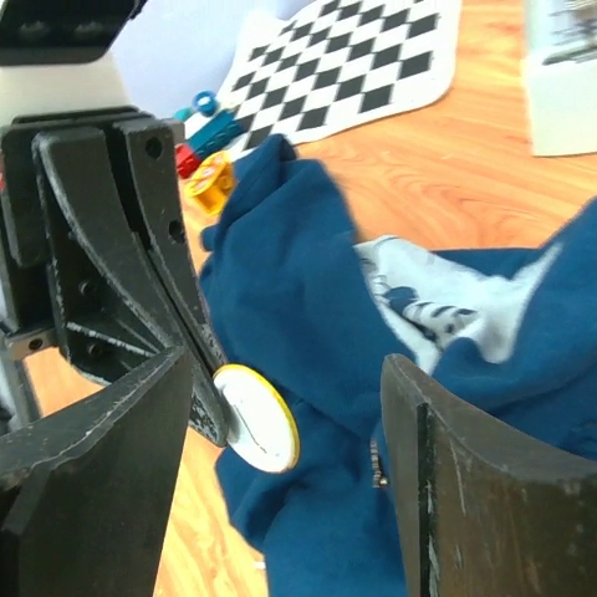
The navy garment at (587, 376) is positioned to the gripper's right.
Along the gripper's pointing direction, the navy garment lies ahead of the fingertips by 1.3 in.
